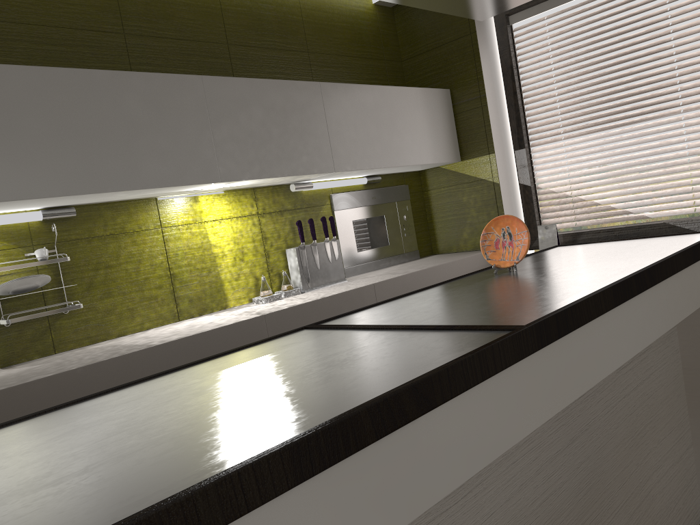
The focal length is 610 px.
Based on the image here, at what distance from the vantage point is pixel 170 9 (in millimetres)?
2717

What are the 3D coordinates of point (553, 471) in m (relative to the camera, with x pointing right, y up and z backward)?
(0.54, -0.55, -1.60)

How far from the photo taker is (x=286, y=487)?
0.73 meters

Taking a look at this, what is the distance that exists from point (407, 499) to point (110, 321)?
1.86 meters

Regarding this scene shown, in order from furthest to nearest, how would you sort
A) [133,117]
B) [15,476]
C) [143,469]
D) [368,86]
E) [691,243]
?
[368,86], [133,117], [691,243], [15,476], [143,469]

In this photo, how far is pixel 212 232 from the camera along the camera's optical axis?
278cm

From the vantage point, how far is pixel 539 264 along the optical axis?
6.91 feet

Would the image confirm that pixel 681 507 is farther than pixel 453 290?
Yes

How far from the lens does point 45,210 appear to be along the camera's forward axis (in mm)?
2255

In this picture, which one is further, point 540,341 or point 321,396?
point 540,341

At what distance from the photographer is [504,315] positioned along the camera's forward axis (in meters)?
1.33

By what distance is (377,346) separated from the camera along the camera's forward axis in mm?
1232

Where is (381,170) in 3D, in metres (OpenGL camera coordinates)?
(0.17, 0.50, -3.28)

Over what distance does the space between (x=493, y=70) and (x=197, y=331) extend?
236cm

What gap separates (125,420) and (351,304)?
1.77 m

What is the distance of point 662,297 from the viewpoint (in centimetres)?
168

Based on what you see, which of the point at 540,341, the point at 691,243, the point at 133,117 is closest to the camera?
the point at 540,341

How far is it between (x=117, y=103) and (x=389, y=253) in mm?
1867

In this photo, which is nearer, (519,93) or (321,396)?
(321,396)

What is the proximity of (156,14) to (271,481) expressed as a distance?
249 cm

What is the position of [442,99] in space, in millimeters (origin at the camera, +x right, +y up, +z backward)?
(542, 953, -3545)

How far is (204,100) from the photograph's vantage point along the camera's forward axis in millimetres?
2419

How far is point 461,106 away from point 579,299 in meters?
2.46
